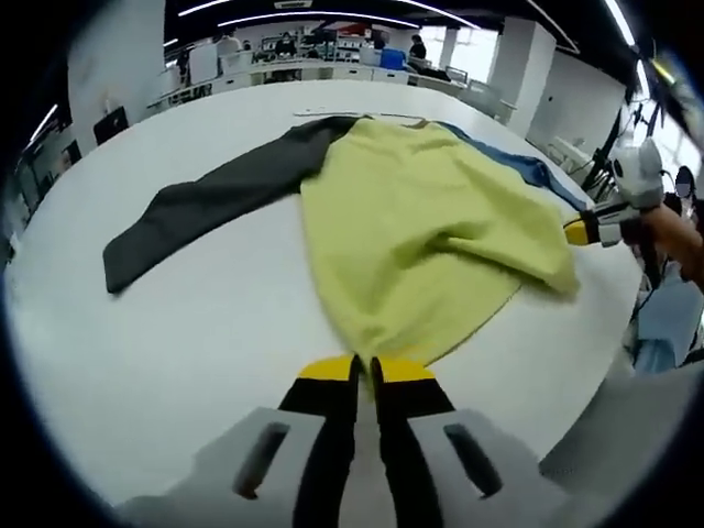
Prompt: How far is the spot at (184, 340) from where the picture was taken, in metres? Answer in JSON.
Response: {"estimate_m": 0.109}

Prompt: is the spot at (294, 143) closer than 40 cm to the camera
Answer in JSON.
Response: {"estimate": true}

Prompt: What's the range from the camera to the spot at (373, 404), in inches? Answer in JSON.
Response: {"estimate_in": 4.2}

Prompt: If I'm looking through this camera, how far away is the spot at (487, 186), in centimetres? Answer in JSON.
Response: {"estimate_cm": 22.8}

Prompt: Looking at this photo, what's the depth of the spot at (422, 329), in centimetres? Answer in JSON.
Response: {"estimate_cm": 13.8}

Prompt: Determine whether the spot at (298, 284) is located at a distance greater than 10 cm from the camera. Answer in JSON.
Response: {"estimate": true}

